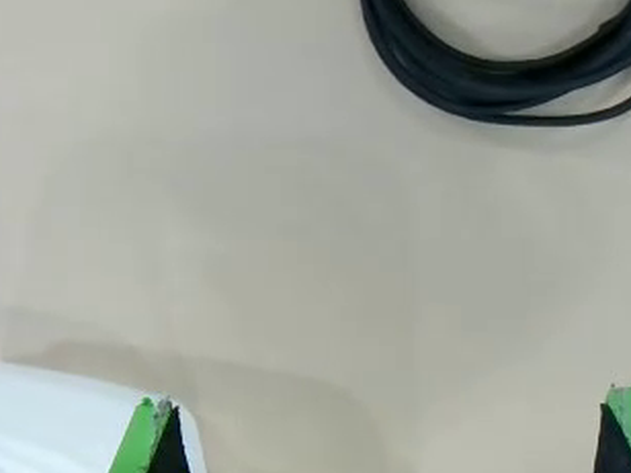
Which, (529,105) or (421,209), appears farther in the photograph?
(421,209)

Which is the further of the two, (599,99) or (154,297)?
(154,297)

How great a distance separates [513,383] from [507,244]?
6.8cm

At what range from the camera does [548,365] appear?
0.33 metres

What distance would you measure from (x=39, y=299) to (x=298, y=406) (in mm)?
174

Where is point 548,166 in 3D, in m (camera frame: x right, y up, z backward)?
(0.098, 0.030, -0.302)

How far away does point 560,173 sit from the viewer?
301 millimetres

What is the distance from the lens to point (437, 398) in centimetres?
35.1

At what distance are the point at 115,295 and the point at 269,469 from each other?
0.13 m

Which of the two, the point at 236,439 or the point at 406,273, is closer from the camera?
the point at 406,273

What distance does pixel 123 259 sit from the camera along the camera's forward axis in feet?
1.30

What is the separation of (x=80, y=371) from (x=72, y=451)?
11.6cm

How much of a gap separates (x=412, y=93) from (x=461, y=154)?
0.112 feet

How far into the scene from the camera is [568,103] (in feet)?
0.96

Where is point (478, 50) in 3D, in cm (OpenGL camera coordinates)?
(6.8, 7.9, -30.0)

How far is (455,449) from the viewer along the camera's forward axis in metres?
0.35

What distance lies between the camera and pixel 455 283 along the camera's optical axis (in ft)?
1.09

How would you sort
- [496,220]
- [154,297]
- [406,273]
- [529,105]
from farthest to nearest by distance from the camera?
[154,297], [406,273], [496,220], [529,105]

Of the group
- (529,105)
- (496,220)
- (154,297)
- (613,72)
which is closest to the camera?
(613,72)

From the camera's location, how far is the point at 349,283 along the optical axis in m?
0.35

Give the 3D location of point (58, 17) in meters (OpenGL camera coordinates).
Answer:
(-0.141, 0.117, -0.374)

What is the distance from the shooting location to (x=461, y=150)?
1.032 feet

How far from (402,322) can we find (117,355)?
17.4 cm
